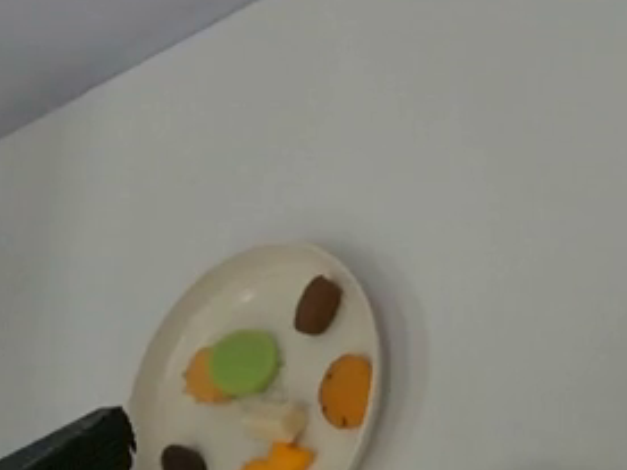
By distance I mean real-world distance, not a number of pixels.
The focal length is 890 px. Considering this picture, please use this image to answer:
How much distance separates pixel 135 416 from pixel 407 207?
0.737ft

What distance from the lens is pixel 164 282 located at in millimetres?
664

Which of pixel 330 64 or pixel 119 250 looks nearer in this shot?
pixel 330 64

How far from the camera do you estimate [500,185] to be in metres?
0.511

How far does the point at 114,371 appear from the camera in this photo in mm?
659

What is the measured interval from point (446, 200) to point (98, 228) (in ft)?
1.082

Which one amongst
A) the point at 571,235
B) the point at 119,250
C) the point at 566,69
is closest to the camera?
the point at 571,235

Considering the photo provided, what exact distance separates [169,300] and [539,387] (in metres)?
0.303

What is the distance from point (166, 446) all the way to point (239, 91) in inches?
11.01

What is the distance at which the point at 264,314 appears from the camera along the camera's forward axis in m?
0.578

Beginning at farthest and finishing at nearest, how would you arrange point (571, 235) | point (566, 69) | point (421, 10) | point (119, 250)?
point (119, 250) > point (421, 10) > point (566, 69) > point (571, 235)

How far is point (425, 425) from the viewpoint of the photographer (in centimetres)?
47.6

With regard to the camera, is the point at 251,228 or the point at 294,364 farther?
the point at 251,228

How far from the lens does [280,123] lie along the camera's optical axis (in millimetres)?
658

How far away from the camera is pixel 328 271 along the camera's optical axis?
548mm

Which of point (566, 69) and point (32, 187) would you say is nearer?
point (566, 69)

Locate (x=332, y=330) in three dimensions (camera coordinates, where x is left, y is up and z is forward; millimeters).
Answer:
(-12, -58, 539)

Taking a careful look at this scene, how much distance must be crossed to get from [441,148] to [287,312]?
0.462 feet

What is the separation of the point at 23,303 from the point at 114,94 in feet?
0.651

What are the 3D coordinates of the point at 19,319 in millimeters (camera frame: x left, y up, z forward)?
(241, -71, 762)

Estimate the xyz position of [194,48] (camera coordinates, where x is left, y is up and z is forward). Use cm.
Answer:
(9.7, 15.4, 76.9)

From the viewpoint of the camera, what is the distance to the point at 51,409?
68.7 centimetres

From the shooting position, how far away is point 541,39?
0.538 metres
